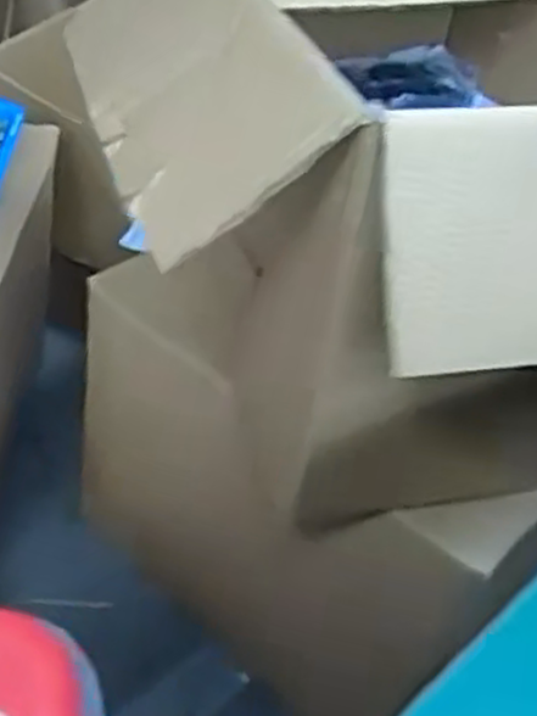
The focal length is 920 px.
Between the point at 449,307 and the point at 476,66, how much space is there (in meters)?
0.583

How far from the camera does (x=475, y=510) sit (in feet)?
3.022

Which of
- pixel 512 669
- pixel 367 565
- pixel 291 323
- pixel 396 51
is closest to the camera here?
pixel 512 669

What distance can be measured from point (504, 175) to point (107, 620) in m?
0.909

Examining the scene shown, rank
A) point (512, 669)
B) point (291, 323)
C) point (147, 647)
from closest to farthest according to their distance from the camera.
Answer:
point (512, 669), point (291, 323), point (147, 647)

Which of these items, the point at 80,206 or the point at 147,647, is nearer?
the point at 147,647

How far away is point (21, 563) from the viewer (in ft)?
4.423

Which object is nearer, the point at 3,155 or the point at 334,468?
the point at 334,468

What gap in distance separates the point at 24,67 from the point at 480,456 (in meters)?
1.030

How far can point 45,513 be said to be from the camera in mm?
1353

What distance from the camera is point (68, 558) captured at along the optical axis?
133.8 cm

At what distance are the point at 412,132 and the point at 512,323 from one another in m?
0.154

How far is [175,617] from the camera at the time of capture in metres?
1.289

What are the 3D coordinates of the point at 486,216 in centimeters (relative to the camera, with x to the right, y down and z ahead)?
(15.2, -10.1, 65.9)

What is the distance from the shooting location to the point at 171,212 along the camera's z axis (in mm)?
960

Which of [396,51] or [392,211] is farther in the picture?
[396,51]

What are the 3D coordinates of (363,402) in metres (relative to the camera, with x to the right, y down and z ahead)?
(0.078, 0.035, 0.782)

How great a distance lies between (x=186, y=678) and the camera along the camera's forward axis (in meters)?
1.262

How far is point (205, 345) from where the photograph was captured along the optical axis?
3.358 feet

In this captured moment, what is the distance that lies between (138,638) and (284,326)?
599 mm

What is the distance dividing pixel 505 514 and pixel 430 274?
348 mm

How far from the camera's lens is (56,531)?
1.347 m

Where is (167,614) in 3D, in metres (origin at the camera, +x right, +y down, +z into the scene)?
(-0.141, 0.349, 1.293)
